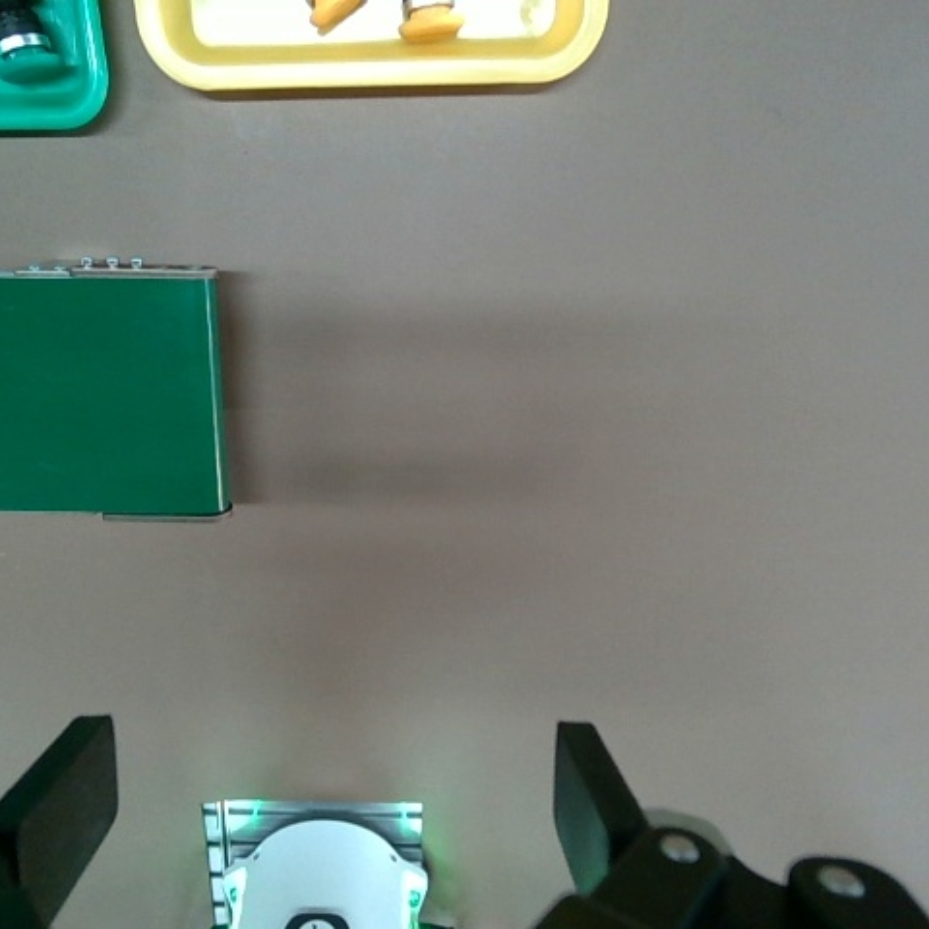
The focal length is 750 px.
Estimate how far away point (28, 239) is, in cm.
48.5
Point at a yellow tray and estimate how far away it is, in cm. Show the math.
Pixel: (208, 43)
Endpoints: (146, 45), (595, 45)
Apparent size = 595 - 146 = 449 px
Real size: about 25.5 cm
Distance = focal length * real size / apparent size = 750 * 25.5 / 449 = 42.6 cm
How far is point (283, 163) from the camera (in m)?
0.467
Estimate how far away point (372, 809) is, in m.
0.665
